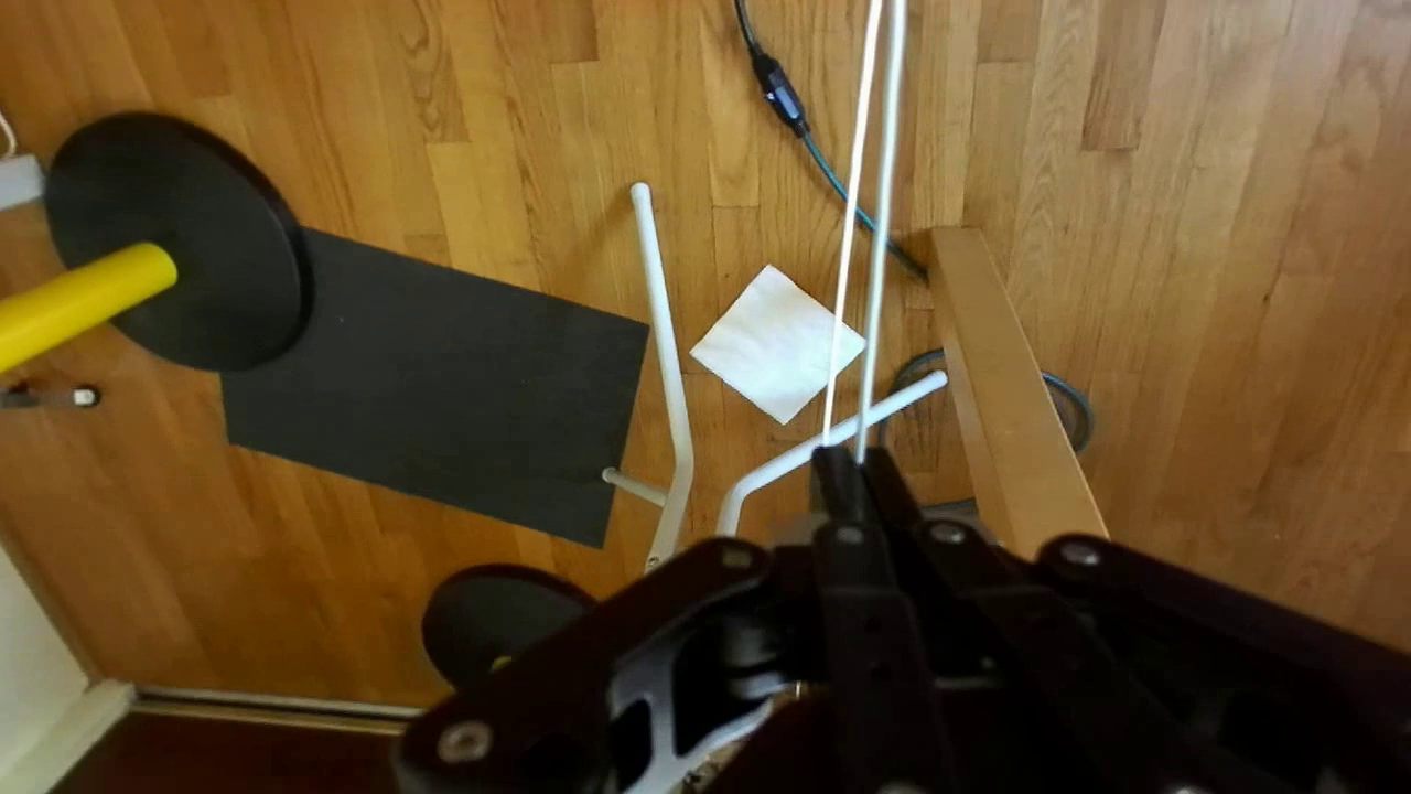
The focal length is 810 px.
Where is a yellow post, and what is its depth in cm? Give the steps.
Pixel: (51, 312)
Edges: (65, 273), (91, 326)
Size in the image = √((91 − 65)² + (326 − 273)²) = 59 px
True size ≈ 6.6 cm
Distance = focal length × true size / size in the image = 810 × 6.6 / 59 = 90.6 cm
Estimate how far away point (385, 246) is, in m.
1.06
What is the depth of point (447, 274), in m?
1.06
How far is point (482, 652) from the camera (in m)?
1.41
